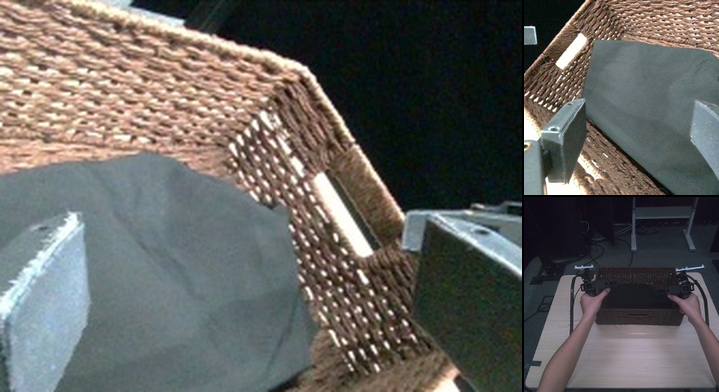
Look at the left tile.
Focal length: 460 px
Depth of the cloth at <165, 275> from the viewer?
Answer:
0.260 metres
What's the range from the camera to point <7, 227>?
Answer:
0.185 metres
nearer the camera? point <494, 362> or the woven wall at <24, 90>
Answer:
Point <494, 362>
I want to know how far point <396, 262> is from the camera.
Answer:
0.374 metres
